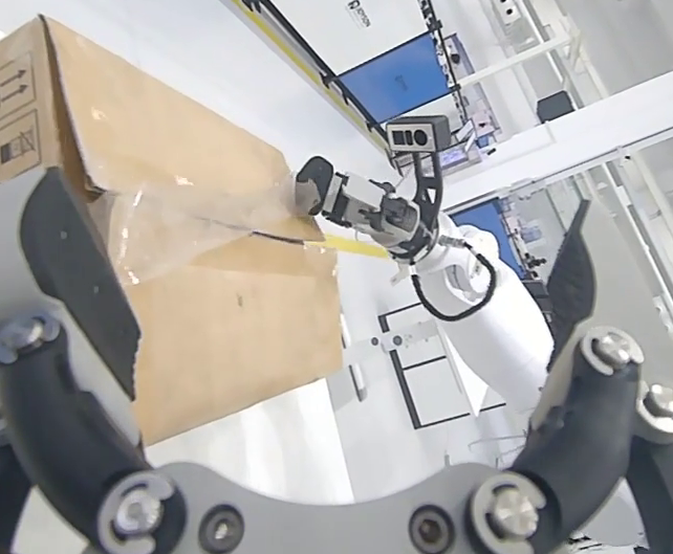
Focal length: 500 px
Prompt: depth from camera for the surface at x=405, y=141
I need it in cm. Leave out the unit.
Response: 52.6

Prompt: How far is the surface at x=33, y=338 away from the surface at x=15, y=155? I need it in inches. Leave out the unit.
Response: 9.0

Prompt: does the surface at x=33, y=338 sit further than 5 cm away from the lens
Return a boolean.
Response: True

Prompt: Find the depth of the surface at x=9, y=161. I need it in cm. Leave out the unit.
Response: 25.6

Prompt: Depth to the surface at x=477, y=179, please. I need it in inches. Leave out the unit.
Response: 225.1

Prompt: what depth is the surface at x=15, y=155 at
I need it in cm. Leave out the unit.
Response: 25.4

